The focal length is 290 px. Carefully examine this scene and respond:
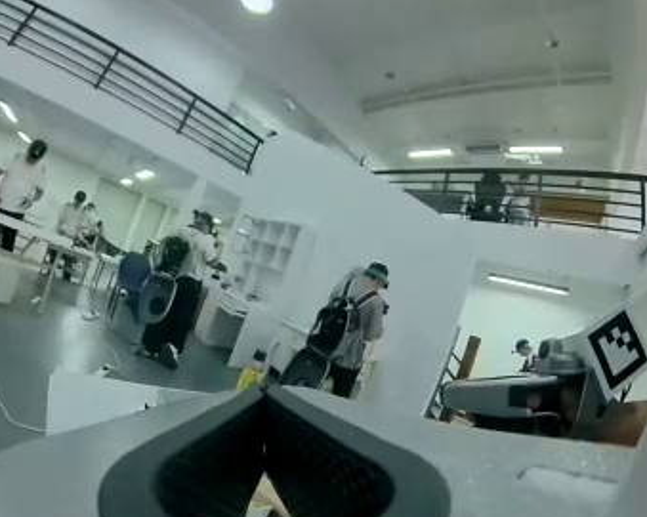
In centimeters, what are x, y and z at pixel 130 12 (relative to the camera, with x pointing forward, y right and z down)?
(320.1, -305.5, -420.4)

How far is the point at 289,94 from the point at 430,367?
5801 mm

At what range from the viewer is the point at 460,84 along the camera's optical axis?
548.7cm

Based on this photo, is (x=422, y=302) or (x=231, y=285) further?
(x=231, y=285)

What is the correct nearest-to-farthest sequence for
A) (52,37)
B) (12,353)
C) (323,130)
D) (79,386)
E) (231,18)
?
(79,386)
(12,353)
(52,37)
(231,18)
(323,130)

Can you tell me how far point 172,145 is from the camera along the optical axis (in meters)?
4.122

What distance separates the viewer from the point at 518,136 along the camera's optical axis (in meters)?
5.988

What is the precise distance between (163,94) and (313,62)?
358.7 centimetres

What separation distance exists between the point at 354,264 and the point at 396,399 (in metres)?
1.441

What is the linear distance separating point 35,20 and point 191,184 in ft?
12.815

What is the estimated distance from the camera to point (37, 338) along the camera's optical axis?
5.206 feet

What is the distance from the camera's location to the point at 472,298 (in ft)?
14.988

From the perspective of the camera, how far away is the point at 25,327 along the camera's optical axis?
1621mm

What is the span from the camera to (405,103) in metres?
6.456

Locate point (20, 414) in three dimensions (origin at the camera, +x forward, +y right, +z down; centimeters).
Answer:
(89.5, -151.4, 86.7)

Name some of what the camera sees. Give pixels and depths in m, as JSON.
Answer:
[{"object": "table", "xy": [98, 403], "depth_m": 0.486}]

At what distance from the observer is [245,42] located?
4.814 metres

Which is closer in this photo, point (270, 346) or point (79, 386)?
point (79, 386)
